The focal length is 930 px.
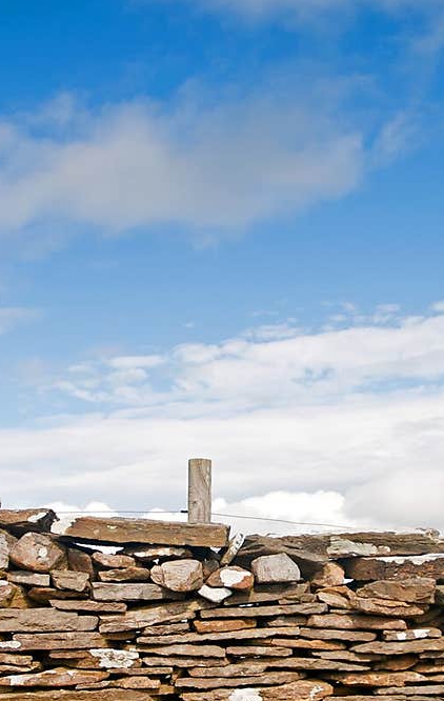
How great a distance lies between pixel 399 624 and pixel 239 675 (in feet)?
3.12

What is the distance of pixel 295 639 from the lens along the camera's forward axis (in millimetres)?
5065

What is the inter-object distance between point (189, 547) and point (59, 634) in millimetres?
874

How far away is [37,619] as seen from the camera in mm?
4981

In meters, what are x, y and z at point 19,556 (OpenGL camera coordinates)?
(-1.14, -1.17, -5.11)

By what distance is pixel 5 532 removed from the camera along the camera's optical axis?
5287 millimetres

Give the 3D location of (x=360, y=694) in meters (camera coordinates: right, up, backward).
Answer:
(0.79, -1.96, -5.10)

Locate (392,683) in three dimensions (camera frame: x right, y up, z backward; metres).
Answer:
(0.97, -1.89, -5.10)

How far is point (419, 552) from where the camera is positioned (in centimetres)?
538

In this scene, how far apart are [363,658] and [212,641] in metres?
0.86

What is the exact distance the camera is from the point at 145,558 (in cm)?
517

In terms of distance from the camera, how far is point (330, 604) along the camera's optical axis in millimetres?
5121

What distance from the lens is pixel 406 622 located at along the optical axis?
518 centimetres

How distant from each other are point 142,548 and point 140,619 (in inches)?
16.2

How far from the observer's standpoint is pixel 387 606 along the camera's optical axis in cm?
509

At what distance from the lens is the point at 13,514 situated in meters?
5.24

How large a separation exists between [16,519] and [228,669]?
148 centimetres

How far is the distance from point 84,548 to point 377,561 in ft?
5.54
